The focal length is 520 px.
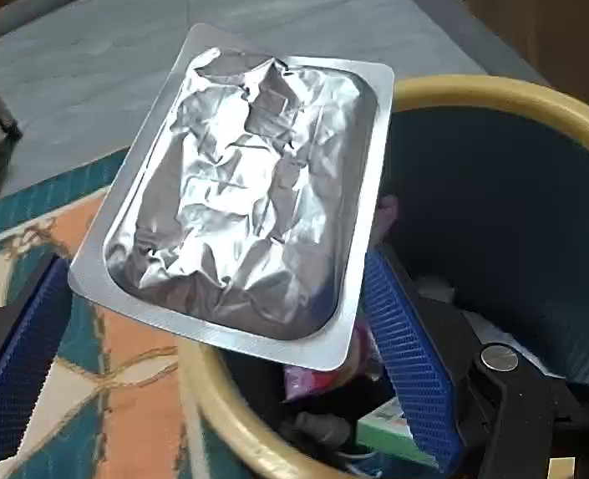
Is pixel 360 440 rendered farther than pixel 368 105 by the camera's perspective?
Yes

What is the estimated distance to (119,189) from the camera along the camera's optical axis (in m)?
0.122

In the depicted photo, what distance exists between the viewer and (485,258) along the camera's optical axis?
15.13 inches

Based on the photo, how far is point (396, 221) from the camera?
0.376 m

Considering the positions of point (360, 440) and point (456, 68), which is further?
point (456, 68)

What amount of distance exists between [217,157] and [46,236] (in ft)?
0.965

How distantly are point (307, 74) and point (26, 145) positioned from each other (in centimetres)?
97.9

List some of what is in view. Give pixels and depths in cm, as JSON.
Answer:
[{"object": "foil tray", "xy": [244, 196], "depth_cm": 12.2}]

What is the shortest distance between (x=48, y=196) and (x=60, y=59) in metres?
0.976

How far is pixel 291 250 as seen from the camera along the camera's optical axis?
11.6 cm

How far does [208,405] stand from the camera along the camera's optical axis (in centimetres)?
21.4

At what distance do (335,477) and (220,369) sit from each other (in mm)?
75

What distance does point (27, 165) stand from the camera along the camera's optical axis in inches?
34.80

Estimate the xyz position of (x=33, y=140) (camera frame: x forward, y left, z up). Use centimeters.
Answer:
(94.4, 53.6, 19.0)

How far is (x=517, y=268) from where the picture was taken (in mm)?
374

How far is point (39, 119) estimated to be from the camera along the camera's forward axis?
3.268ft

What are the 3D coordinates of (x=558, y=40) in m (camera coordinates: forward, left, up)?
(0.448, -0.278, 0.184)
